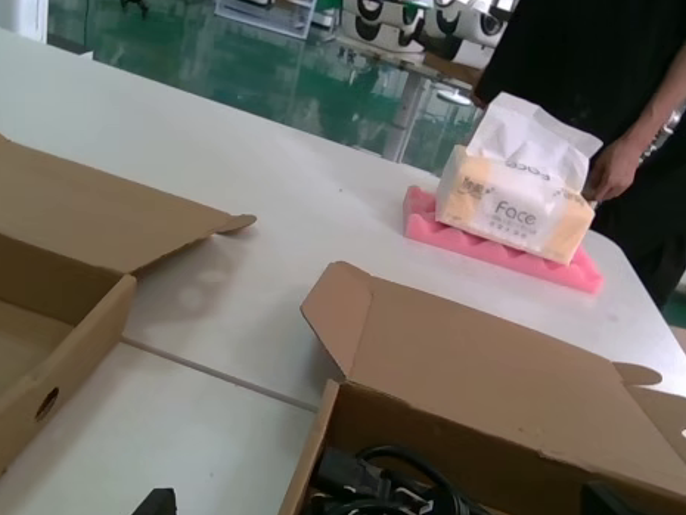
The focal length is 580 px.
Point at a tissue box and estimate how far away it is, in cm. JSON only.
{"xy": [518, 199], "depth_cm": 62.1}
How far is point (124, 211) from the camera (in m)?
0.500
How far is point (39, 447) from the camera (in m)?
0.300
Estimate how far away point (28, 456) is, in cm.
29.3
